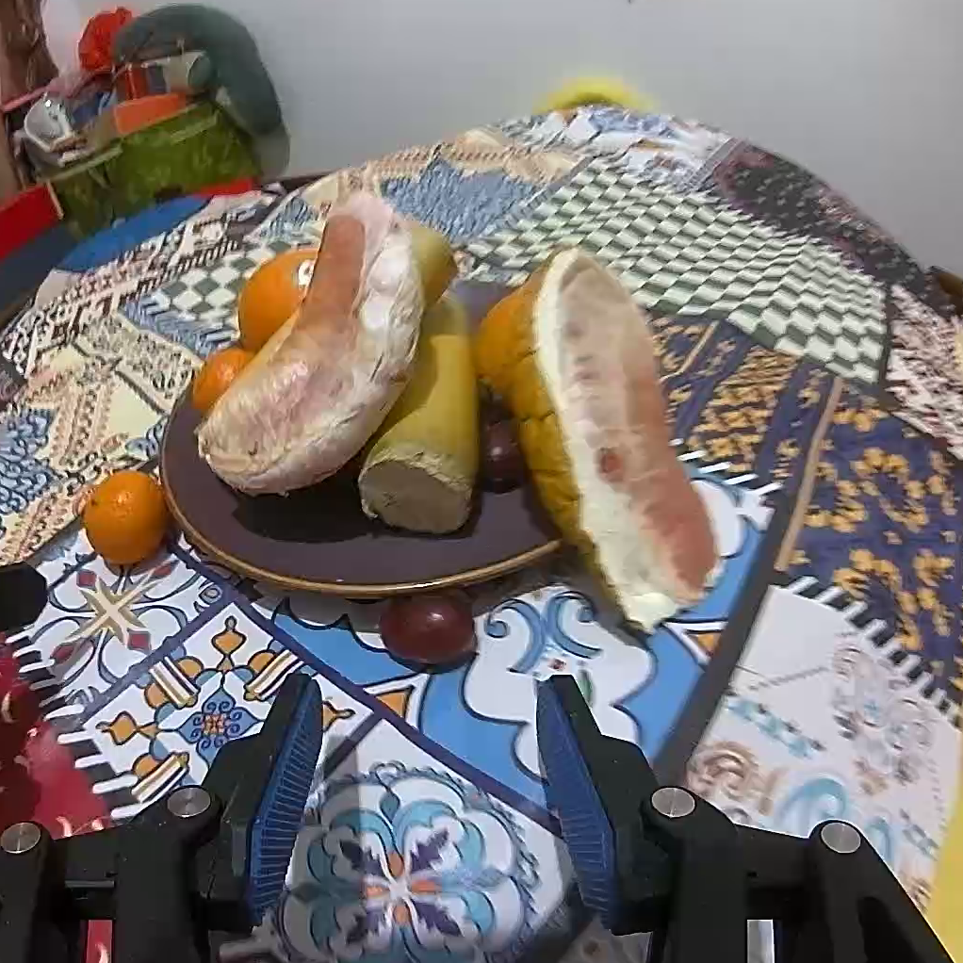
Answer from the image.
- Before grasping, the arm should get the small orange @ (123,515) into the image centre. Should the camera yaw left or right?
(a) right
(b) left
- b
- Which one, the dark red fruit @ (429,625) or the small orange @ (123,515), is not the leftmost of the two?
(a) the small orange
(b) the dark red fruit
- b
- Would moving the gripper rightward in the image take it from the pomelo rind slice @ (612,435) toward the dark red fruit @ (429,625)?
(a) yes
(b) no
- b
